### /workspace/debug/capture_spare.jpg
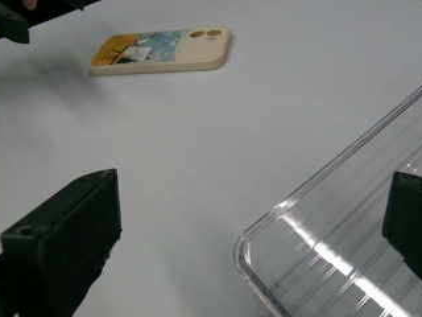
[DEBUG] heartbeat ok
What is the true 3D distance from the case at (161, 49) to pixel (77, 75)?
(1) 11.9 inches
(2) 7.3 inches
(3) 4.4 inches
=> 3
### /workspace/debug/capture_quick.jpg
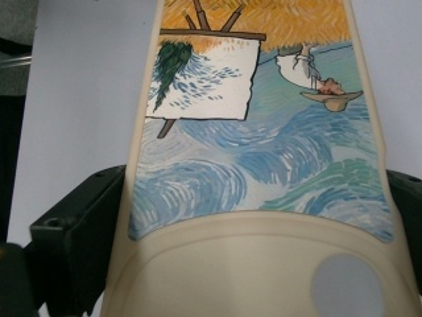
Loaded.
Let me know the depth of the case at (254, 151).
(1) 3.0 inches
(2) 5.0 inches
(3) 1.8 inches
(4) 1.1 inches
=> 1
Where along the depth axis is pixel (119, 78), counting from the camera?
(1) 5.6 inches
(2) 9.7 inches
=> 2
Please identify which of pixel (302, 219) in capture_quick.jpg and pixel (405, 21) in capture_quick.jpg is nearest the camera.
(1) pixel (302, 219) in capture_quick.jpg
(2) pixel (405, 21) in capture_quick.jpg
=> 1
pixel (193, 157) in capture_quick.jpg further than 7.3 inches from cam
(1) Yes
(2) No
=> 2
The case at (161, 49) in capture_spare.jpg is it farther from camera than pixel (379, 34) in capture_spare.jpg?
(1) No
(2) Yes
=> 2
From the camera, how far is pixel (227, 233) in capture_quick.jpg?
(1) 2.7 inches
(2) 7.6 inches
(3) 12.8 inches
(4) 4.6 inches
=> 1
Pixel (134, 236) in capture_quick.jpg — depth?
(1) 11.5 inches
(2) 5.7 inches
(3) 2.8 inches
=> 3
